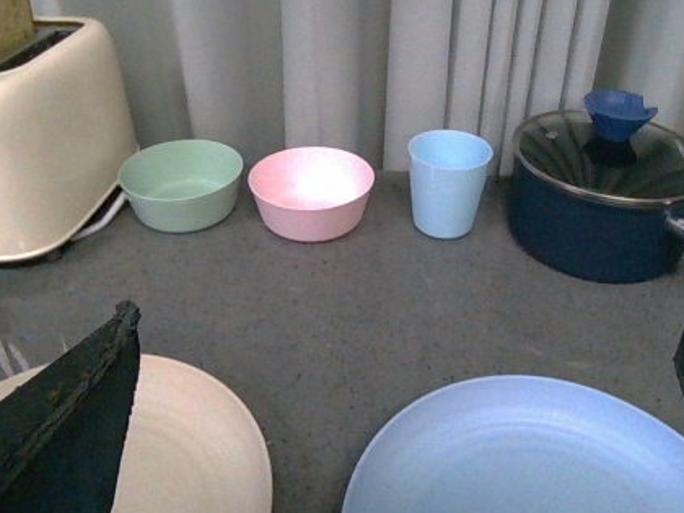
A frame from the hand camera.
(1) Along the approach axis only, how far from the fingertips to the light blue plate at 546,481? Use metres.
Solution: The light blue plate at 546,481: 0.168 metres.
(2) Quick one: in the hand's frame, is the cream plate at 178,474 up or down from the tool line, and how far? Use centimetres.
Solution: It's 26.6 centimetres down.
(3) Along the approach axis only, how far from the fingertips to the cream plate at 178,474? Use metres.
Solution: The cream plate at 178,474: 0.168 metres.
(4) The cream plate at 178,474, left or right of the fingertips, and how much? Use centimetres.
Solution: Something like 11.0 centimetres left.
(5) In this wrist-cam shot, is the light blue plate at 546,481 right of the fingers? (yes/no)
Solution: yes
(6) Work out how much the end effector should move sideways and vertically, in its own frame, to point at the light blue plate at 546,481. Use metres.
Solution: Shift 0.107 metres right and 0.272 metres down.
